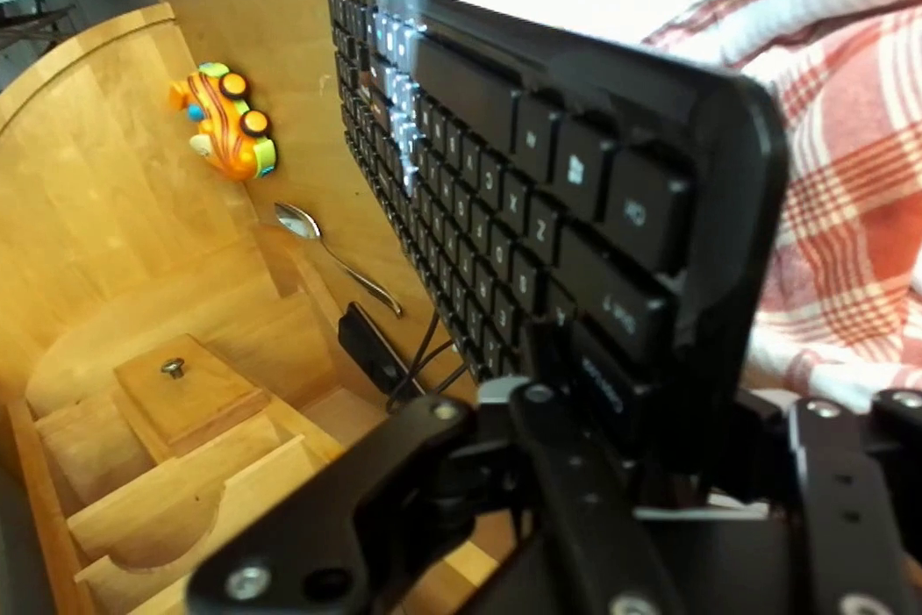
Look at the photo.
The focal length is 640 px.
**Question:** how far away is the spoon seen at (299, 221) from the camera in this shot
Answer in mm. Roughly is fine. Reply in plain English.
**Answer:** Seen from the camera, the spoon seen at (299, 221) lies at a depth of 706mm.

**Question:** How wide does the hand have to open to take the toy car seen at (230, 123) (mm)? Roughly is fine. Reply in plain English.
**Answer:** In reality, the toy car seen at (230, 123) is 75mm wide.

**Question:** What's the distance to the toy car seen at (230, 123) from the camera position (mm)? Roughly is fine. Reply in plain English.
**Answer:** From the viewpoint of this photo, the toy car seen at (230, 123) is 661mm away.

